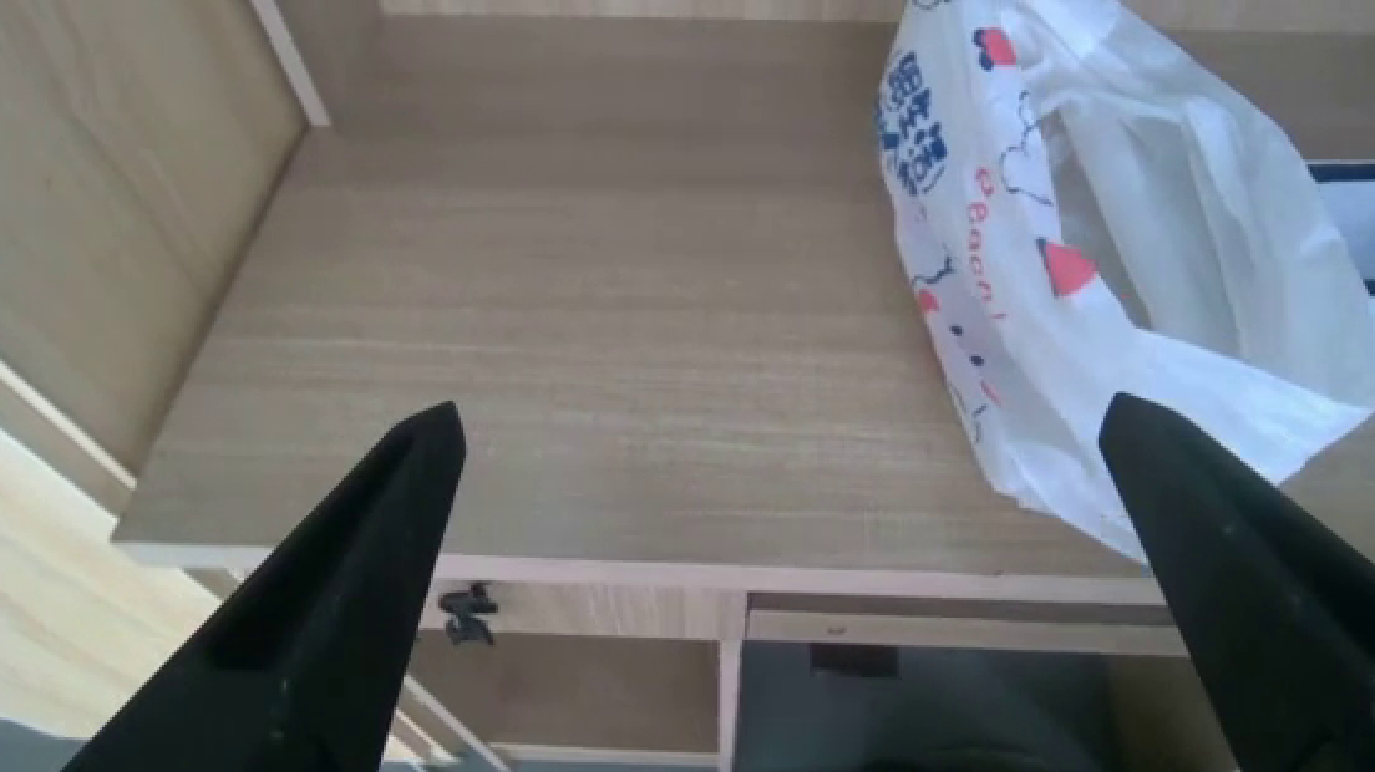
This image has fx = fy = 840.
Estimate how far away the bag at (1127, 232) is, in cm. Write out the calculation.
True size ≈ 19.5 cm
Edges: (927, 326), (1295, 154)
Size in pixels = √((1295 − 927)² + (326 − 154)²) = 406 px
Distance = focal length × true size / size in pixels = 840 × 19.5 / 406 = 40.3 cm
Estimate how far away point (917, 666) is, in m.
1.041
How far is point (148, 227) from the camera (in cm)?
42.9
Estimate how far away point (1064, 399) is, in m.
0.351
